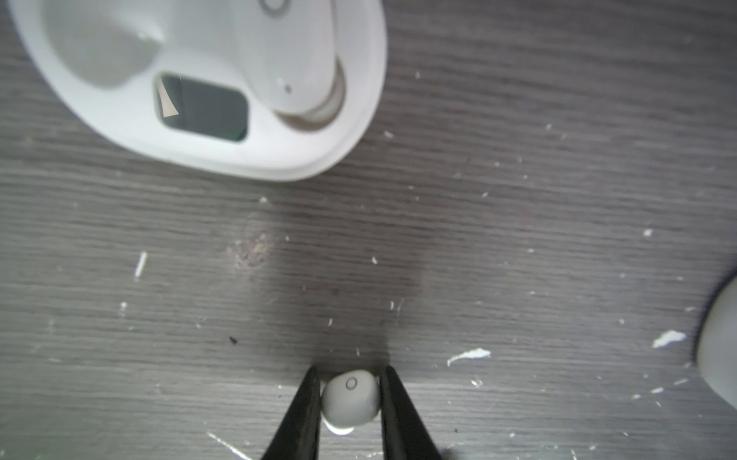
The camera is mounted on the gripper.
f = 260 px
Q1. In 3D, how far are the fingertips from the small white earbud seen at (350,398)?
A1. 0.6 centimeters

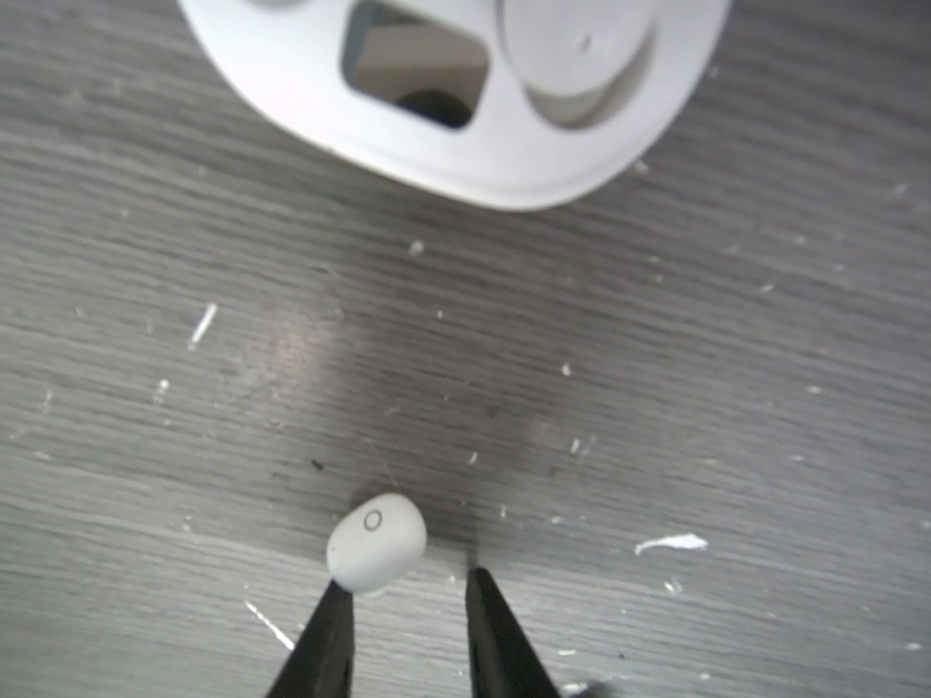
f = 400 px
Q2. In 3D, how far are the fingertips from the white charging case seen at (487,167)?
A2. 8.6 centimeters

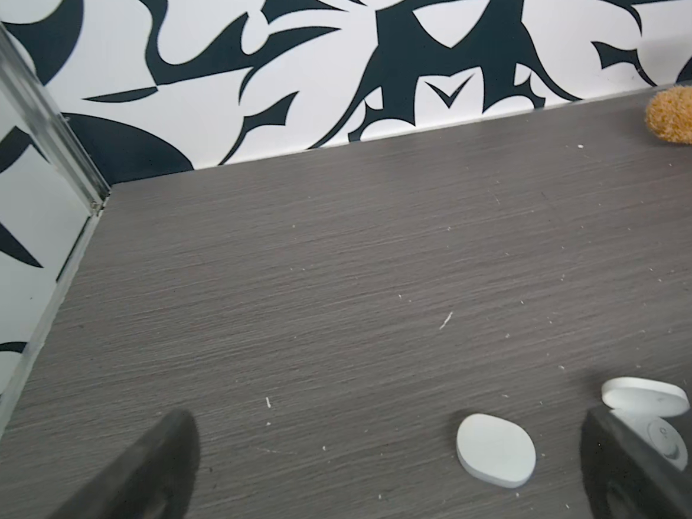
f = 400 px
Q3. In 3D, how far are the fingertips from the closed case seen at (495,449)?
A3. 26.0 centimeters

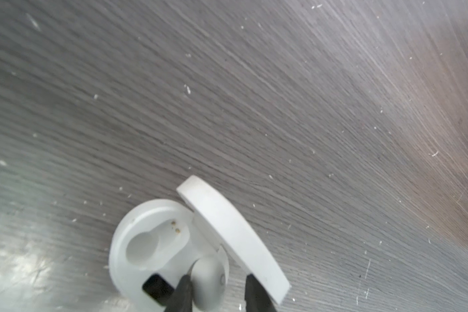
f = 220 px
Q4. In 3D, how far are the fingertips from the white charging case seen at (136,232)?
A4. 4.0 centimeters

